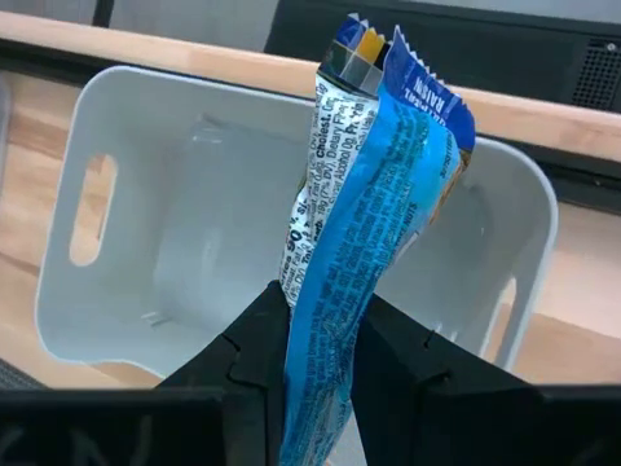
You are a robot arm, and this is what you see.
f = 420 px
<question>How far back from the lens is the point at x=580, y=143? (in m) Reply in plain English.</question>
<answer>The point at x=580, y=143 sits 0.193 m from the camera.</answer>
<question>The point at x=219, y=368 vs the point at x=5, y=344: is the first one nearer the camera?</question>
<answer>yep</answer>
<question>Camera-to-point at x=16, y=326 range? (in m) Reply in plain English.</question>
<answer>In camera coordinates, the point at x=16, y=326 has a depth of 0.304 m.</answer>
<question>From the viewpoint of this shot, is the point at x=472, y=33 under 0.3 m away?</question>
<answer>nope</answer>
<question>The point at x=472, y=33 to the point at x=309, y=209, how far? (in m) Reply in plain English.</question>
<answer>The Euclidean distance from the point at x=472, y=33 to the point at x=309, y=209 measures 0.565 m.</answer>
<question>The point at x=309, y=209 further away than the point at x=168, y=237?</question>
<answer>nope</answer>
